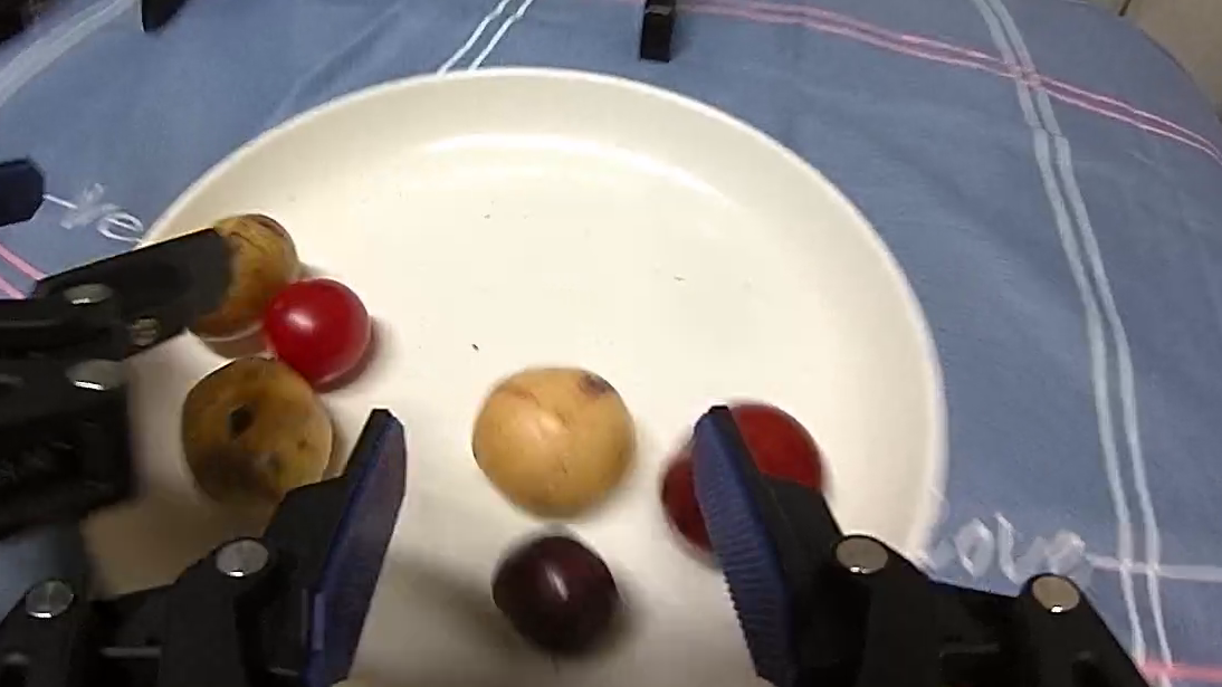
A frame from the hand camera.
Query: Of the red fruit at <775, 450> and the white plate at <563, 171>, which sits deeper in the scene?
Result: the white plate
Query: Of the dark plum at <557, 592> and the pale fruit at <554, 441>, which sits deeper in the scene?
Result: the pale fruit
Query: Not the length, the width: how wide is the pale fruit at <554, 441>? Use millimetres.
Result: about 42 mm
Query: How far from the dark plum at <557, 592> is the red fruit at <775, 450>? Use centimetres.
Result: about 5.9 cm
